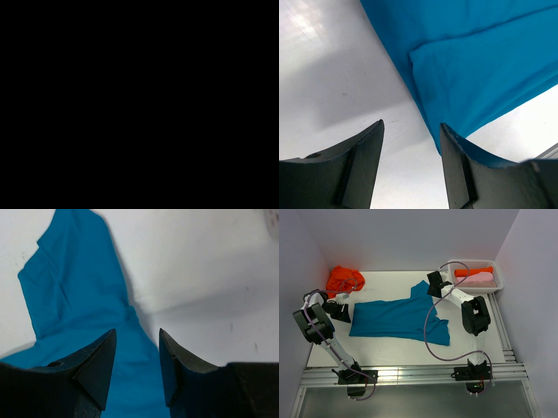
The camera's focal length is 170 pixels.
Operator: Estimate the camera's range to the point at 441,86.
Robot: Close to 18.0 centimeters.
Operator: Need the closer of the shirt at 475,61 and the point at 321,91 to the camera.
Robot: The point at 321,91 is in front.
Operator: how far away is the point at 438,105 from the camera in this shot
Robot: Depth: 18.9 centimeters.
